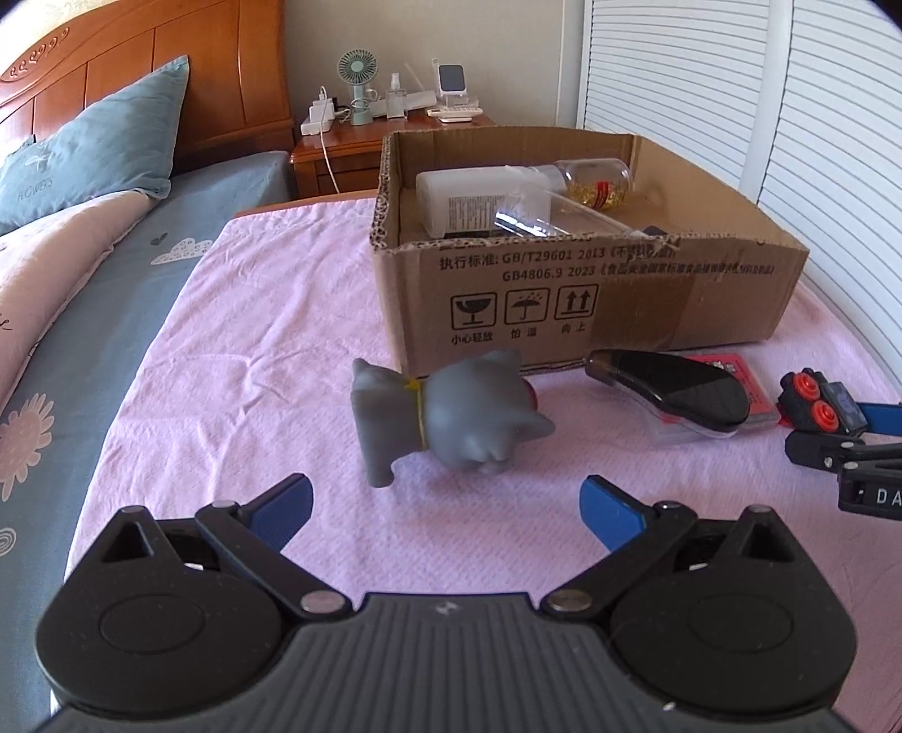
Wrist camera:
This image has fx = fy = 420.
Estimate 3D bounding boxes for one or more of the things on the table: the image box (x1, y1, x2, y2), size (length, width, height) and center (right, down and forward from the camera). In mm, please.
- gray cat figurine: [351, 350, 555, 488], [68, 44, 48], [-1, 26, 163] mm

